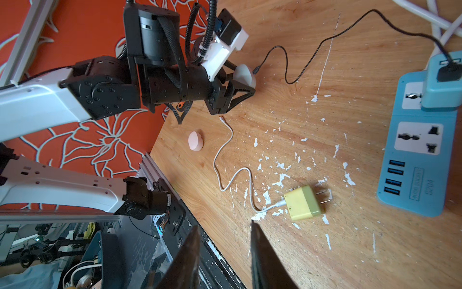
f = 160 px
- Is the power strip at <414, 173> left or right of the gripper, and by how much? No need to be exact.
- The horizontal offset in the image from the tool tip to the power strip at <414, 173> is 21 cm to the right.
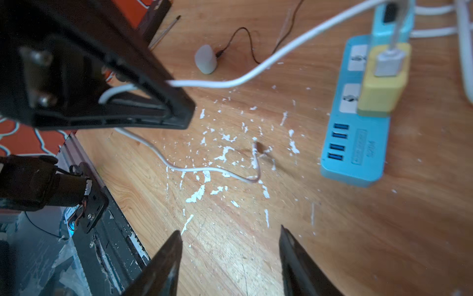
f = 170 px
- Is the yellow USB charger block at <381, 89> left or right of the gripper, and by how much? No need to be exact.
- The horizontal offset in the image from the tool tip to the yellow USB charger block at <381, 89> is 12 cm to the right.
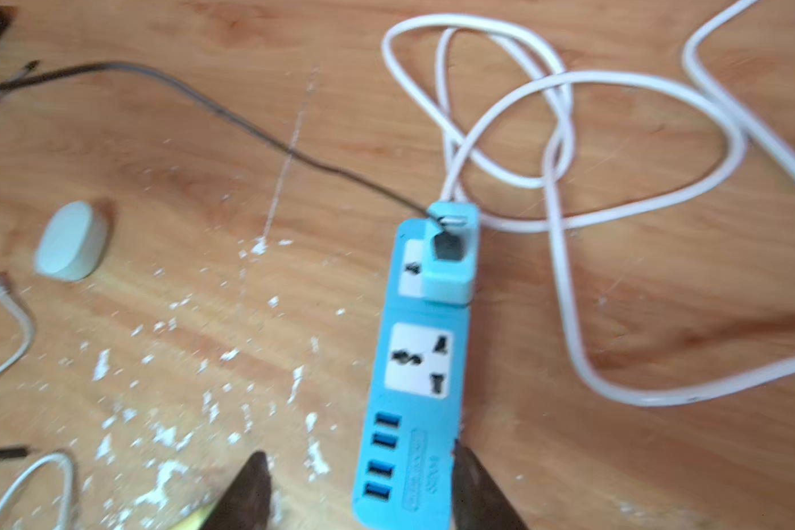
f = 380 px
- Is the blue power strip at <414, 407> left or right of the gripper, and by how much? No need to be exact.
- The horizontal offset in the image from the tool tip to the blue power strip at <414, 407> is 3 cm to the right.
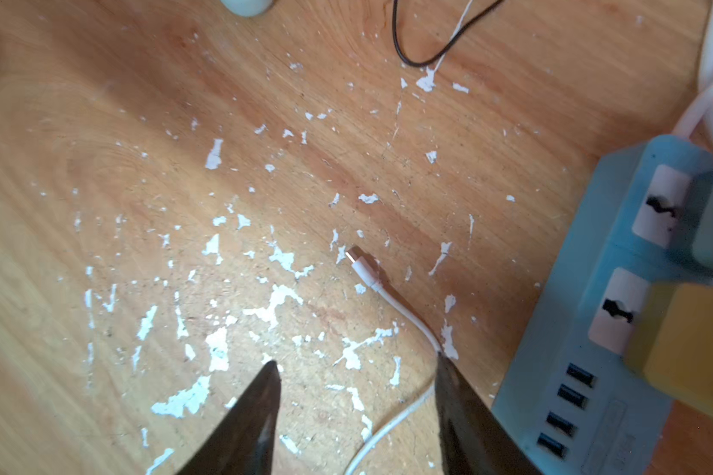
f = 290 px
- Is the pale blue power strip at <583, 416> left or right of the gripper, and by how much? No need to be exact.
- The horizontal offset in the image from the tool tip to the pale blue power strip at <583, 416> is 10 cm to the right.
